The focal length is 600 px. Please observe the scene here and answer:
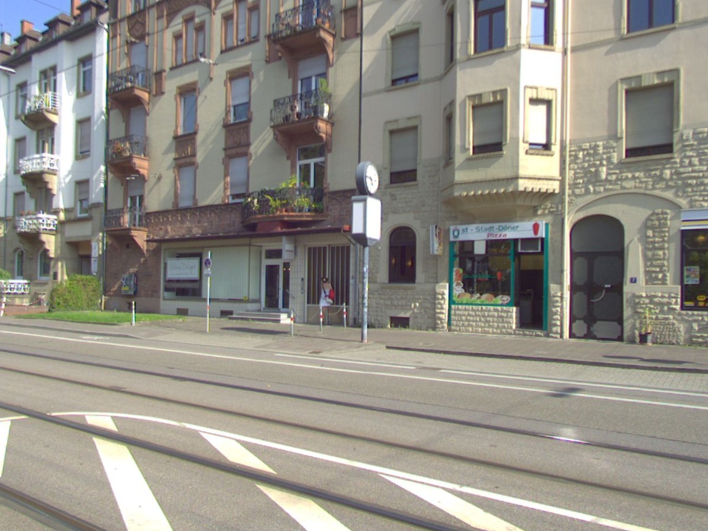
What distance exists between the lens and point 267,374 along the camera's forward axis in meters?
11.1

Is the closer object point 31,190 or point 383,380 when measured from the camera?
point 383,380

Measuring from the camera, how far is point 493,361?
15044 mm

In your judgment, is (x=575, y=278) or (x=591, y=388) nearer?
(x=591, y=388)

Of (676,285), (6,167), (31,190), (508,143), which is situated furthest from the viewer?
(6,167)

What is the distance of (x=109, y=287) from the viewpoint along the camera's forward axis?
31286 mm

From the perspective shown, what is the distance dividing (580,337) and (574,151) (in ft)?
17.6

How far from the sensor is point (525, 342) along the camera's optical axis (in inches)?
703

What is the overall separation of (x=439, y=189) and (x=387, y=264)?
3238 millimetres

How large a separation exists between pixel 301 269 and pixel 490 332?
26.6 feet

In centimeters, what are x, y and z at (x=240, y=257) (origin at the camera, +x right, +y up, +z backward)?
(-498, 34, -2605)

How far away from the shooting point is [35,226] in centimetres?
3348

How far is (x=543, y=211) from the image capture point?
19.1 m

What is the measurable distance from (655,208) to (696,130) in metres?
2.17

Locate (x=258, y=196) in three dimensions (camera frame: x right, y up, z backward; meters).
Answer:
(-3.95, 2.77, -24.46)

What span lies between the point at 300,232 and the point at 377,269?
130 inches

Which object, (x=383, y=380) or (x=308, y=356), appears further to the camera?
(x=308, y=356)

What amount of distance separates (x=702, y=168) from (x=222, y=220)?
1793cm

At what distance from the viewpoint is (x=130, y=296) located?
29662 mm

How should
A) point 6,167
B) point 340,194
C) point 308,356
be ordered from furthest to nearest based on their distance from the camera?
point 6,167, point 340,194, point 308,356

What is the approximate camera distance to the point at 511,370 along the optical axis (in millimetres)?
13623

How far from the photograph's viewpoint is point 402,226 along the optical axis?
2182 centimetres

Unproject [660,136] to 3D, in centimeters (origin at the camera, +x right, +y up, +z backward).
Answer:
(844, 347, -1777)
